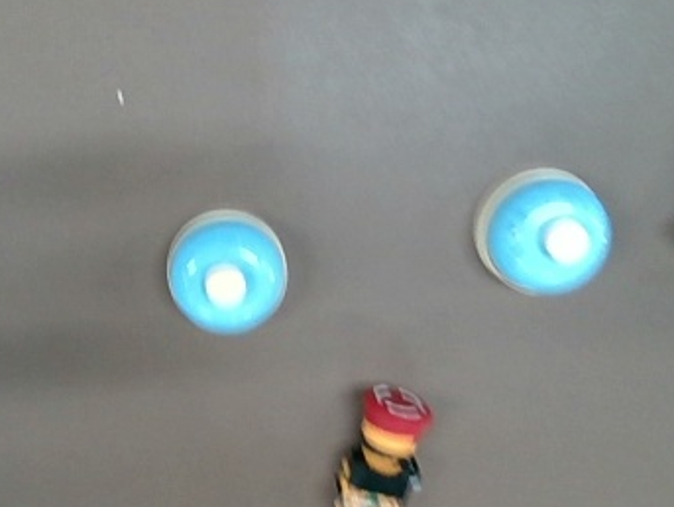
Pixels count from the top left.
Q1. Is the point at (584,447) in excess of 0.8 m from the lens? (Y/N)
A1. N

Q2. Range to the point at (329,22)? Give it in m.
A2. The depth is 0.393 m.

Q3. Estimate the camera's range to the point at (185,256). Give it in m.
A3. Somewhere near 0.377 m.

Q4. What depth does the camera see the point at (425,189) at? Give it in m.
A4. It's about 0.414 m away.

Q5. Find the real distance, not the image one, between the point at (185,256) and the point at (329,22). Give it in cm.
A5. Around 13.8 cm, point to point.

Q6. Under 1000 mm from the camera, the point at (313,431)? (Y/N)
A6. Y

